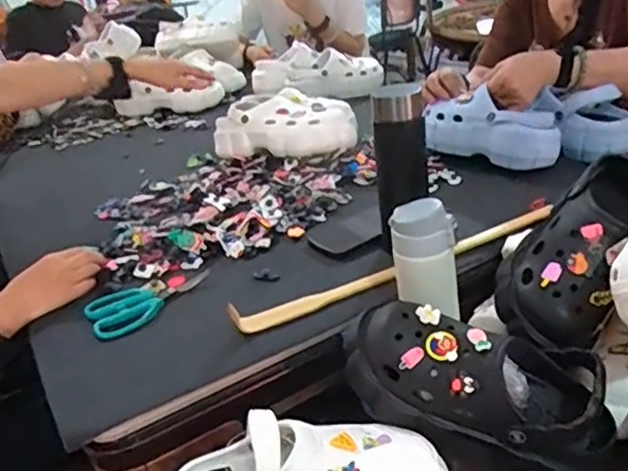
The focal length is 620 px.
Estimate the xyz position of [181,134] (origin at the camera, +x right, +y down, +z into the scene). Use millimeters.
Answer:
(-298, -227, 1401)

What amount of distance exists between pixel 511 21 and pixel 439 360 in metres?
1.074

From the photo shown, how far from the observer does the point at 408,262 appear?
653 millimetres

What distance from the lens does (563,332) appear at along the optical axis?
23.19 inches

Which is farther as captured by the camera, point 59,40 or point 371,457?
point 59,40

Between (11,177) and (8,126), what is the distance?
1.155 feet

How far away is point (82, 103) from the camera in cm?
169.8

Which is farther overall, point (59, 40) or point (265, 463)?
point (59, 40)

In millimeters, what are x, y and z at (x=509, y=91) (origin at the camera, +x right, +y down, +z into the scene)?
(315, -232, 994)

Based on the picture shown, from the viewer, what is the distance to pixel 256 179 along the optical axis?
1081mm

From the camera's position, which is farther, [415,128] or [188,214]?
[188,214]

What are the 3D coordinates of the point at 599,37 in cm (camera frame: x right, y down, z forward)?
(54.9, -38.1, 118.3)

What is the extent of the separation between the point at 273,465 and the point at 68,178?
97.9 centimetres

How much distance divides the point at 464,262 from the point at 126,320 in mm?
419

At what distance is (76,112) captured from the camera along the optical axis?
1705 mm

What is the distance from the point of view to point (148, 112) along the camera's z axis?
61.42 inches

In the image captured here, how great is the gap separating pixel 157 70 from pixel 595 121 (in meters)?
0.741

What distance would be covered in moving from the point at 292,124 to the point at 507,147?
0.367m

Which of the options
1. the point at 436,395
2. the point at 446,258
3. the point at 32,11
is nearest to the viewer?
the point at 436,395

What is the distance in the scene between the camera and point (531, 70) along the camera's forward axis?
984 mm

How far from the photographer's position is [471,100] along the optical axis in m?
1.006

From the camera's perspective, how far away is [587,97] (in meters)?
0.979

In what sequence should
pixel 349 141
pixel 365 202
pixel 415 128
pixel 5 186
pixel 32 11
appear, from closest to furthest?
1. pixel 415 128
2. pixel 365 202
3. pixel 349 141
4. pixel 5 186
5. pixel 32 11
